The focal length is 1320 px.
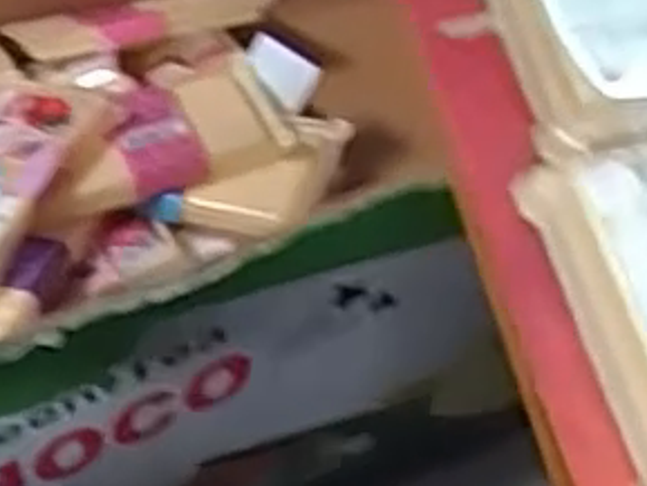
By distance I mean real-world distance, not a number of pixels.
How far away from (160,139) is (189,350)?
0.681 feet

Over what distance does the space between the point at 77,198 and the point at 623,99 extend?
15.73 inches

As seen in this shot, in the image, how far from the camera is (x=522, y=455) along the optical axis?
24.97 inches

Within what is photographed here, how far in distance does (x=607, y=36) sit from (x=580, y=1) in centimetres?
1.3

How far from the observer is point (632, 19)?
281 mm

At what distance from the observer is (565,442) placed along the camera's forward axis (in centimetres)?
23.5

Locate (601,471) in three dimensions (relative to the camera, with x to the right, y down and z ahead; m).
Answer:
(0.048, 0.039, 0.231)

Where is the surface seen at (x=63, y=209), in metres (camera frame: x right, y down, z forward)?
(-0.122, -0.016, 0.623)

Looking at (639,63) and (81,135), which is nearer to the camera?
(639,63)

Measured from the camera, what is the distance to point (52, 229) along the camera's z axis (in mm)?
617

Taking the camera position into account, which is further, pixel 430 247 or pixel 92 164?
pixel 92 164

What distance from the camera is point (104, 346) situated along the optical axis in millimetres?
428

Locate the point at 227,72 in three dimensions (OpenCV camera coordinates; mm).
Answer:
(-50, -88, 675)

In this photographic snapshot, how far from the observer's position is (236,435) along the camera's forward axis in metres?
0.537

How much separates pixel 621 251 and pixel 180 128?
431 millimetres

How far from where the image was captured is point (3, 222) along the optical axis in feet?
1.949

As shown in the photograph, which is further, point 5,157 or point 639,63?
point 5,157

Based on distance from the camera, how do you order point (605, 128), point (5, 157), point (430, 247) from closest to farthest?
point (605, 128), point (430, 247), point (5, 157)

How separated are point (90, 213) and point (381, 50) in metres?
0.242

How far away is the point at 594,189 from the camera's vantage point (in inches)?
9.95

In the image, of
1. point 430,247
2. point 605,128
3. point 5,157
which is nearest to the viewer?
point 605,128

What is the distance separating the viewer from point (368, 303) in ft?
1.608

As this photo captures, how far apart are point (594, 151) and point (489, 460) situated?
395mm
